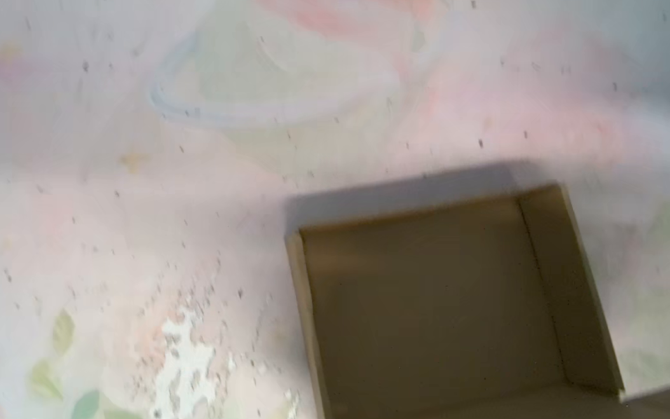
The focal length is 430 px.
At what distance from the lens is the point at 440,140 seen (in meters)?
0.390

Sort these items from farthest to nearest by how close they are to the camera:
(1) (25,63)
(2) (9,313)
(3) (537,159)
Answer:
(3) (537,159) → (1) (25,63) → (2) (9,313)

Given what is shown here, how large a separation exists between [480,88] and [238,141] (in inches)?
8.47

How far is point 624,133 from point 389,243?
0.230 m

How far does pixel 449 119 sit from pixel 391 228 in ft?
0.343

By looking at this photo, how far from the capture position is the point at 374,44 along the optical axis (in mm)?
392

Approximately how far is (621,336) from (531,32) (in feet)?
0.812

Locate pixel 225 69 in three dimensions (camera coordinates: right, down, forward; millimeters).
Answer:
(-95, -110, 353)

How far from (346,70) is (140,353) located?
10.74 inches

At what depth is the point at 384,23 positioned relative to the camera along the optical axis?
39.8 centimetres

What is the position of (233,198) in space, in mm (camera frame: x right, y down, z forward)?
(-83, -7, 335)

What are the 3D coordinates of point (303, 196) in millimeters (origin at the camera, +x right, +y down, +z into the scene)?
(-29, -8, 350)

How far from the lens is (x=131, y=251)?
1.003 feet

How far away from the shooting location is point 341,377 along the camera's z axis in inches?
12.97

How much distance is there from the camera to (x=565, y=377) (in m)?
0.375

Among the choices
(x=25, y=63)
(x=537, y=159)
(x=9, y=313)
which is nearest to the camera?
(x=9, y=313)

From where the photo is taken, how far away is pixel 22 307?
27.7cm

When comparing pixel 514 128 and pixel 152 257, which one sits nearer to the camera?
pixel 152 257

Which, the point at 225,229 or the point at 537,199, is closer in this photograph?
the point at 225,229

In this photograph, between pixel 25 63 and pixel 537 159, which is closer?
pixel 25 63

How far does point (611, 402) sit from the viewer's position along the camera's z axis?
0.333 meters

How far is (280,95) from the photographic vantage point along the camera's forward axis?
0.361m
